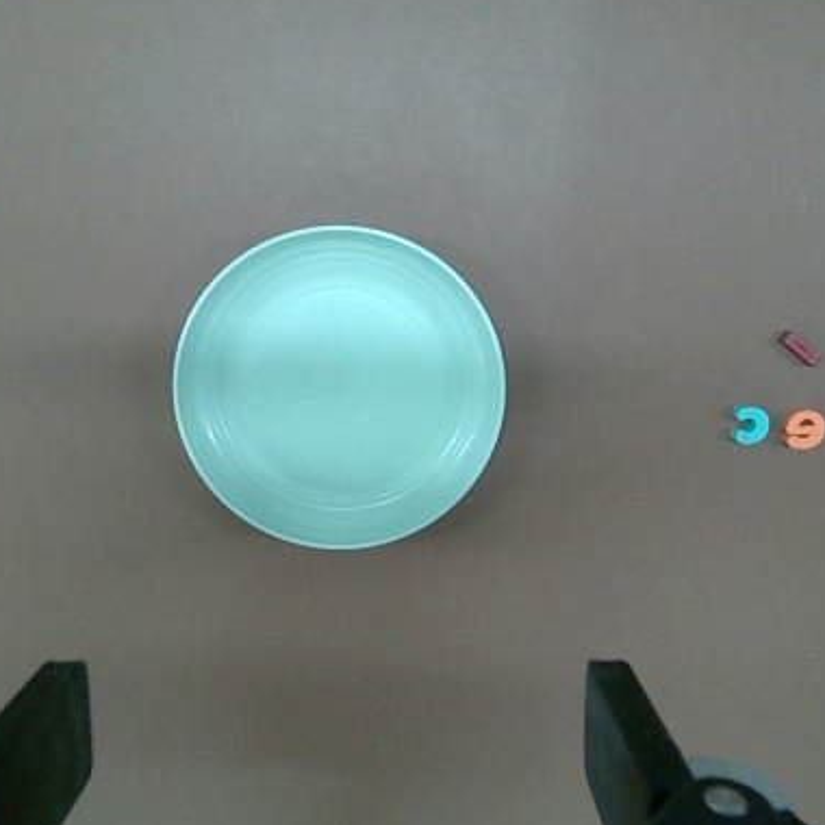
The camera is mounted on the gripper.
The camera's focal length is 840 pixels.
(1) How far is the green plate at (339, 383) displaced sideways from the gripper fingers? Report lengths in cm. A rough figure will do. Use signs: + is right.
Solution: -2
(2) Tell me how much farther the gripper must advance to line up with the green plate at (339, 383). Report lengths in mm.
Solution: 361
